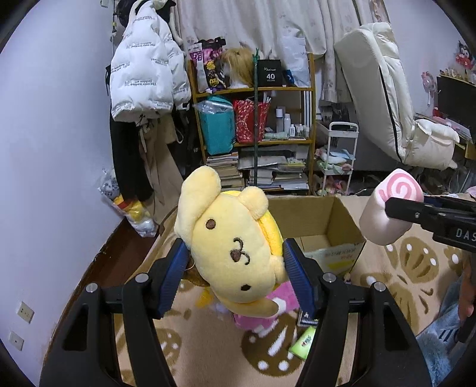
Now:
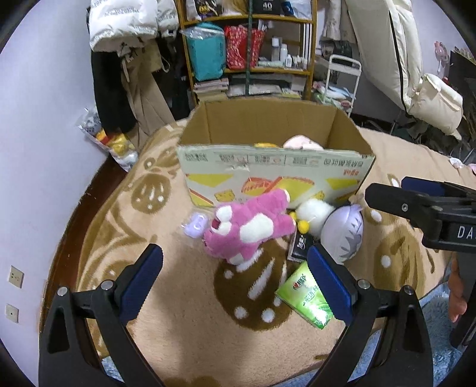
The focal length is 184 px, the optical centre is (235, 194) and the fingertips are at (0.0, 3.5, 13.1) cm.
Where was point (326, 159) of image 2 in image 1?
[326, 253]
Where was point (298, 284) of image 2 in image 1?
[305, 342]
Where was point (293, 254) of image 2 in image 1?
[301, 322]
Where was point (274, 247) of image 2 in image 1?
[287, 318]
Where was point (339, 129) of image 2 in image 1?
[335, 218]
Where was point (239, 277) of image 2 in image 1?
[261, 340]
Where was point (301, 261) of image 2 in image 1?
[307, 326]
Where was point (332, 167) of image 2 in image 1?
[331, 257]
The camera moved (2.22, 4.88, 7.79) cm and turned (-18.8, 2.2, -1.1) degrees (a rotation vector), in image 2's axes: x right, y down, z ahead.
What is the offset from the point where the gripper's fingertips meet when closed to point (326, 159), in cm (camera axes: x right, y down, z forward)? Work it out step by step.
Match in image 1: (326, 253)
Lens distortion: too large to triangulate
Depth ≈ 18.6 cm
Right of the camera ≈ 10.2 cm
Down from the camera ≈ -3.9 cm
From the fingertips = (right, down, depth) - fingertips = (10.2, -3.9, 18.6) - (0.0, 3.5, 13.1) = (10.2, -7.4, 5.5) cm
Between the fingers? no
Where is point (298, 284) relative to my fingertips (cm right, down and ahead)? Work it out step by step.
Match in image 1: (305, 342)
Lens distortion: too large to triangulate
Depth ≈ 18.3 cm
Right of the camera ≈ 7.2 cm
Down from the camera ≈ 10.3 cm
From the fingertips = (right, down, depth) - fingertips = (7.2, 10.3, 18.3) - (0.0, 3.5, 13.1) = (7.2, 6.8, 5.2) cm
Between the fingers? no
